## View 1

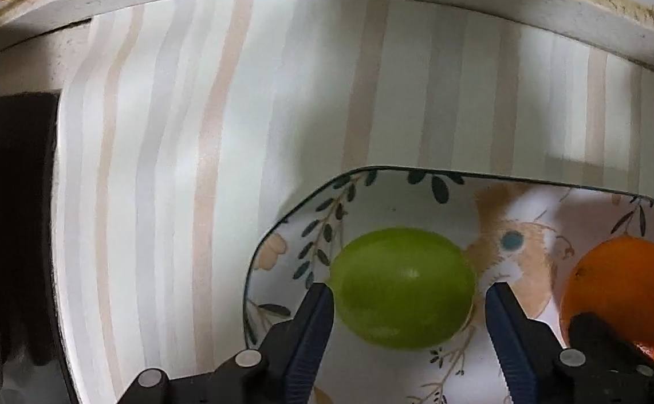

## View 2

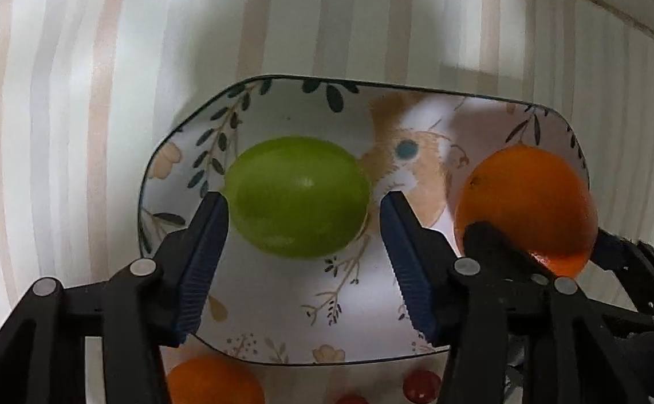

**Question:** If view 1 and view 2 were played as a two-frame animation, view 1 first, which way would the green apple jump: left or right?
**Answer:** Left.

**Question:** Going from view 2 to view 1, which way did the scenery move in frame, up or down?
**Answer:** Down.

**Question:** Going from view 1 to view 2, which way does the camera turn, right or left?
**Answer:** Right.

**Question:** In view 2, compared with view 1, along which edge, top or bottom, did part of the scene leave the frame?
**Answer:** Top.

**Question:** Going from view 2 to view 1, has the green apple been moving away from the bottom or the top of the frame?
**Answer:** The top.

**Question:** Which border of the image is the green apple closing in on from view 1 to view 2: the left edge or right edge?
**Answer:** Left edge.

